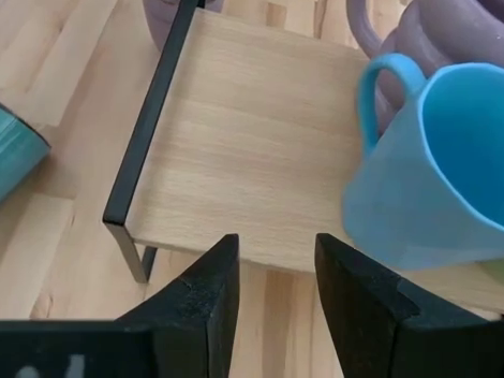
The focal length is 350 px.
- If the handle @ (397, 62) were exchanged with the blue mug @ (473, 169), would the handle @ (397, 62) have to travel leftward in the camera's view?
- no
- If a scanner moves across this frame left to right, which of the blue mug @ (473, 169) or the handle @ (397, 62) gets scanned earlier?
- the handle
